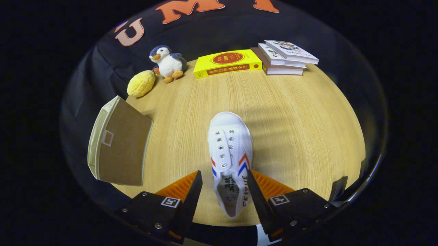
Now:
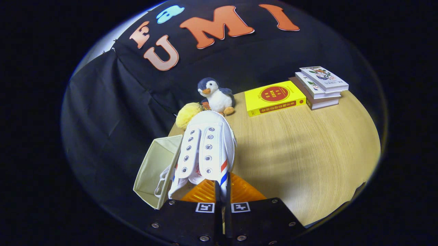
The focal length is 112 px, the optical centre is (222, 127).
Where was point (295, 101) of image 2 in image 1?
[248, 65]
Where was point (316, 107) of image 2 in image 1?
[272, 73]
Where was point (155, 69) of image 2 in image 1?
[122, 46]
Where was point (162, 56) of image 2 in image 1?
[130, 34]
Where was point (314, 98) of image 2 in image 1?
[271, 63]
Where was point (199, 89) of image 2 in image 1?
[150, 56]
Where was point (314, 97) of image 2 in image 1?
[272, 62]
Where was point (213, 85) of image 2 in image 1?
[164, 51]
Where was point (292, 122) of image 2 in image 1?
[240, 84]
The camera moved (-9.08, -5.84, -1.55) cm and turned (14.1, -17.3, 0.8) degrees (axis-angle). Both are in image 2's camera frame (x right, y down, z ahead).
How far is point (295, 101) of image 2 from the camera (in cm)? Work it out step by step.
In image 1: (248, 65)
Lens distortion: too large to triangulate
Depth by eye ~ 37.1 cm
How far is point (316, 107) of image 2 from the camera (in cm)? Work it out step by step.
In image 1: (272, 73)
Lens distortion: too large to triangulate
Depth by eye ~ 31.7 cm
